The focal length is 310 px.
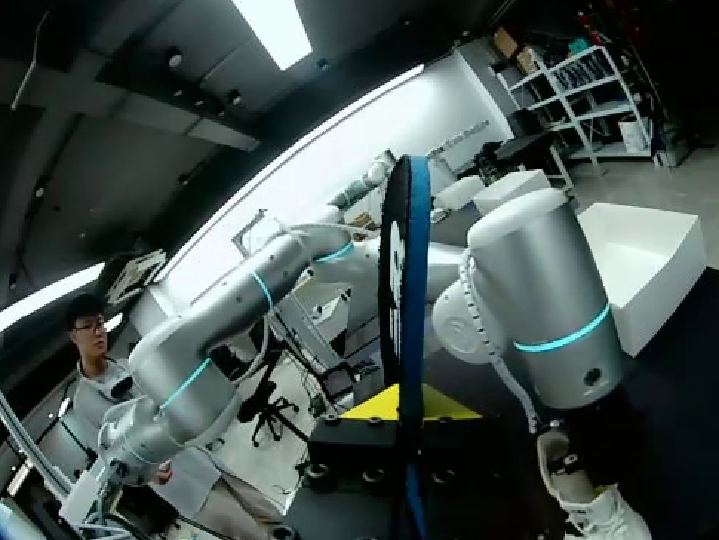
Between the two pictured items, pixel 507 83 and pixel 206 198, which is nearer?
pixel 507 83

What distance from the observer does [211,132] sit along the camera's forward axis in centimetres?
308.6

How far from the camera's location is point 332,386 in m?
2.049

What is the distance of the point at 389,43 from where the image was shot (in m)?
4.030

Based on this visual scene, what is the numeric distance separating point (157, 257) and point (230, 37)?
10.996ft

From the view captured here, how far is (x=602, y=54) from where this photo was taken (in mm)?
1802

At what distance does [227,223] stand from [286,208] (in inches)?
43.52

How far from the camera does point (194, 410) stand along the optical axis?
1.183 feet

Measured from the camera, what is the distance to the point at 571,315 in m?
0.194

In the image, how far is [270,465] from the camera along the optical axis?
91.87 inches

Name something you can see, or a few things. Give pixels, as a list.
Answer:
- insole (405, 292)
- shoe (598, 521)

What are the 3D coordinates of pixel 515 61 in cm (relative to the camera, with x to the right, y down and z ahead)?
(228.5, -333.4, 364.6)

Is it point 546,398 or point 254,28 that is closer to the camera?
point 546,398

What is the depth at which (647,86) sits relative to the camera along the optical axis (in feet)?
5.393

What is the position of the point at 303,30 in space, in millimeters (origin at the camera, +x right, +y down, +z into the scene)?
(-462, -1604, 1636)

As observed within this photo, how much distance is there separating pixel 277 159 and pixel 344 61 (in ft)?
6.179

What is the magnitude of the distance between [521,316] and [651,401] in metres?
0.401

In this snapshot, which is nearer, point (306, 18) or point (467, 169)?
point (306, 18)
